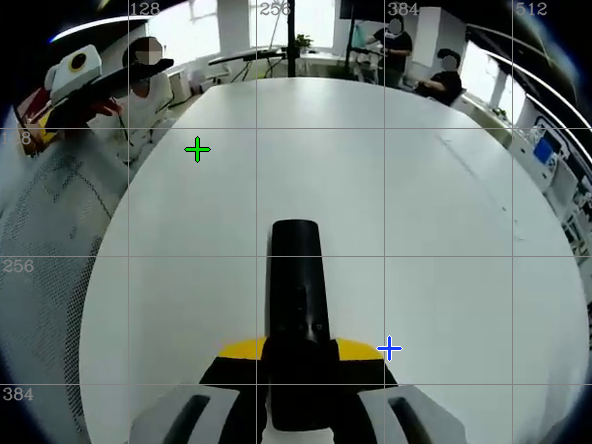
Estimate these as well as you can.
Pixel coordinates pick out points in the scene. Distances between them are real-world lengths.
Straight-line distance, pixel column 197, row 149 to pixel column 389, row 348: 33.4 centimeters.
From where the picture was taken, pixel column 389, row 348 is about 11.2 centimeters away.
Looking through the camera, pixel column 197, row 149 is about 27.2 centimeters away.
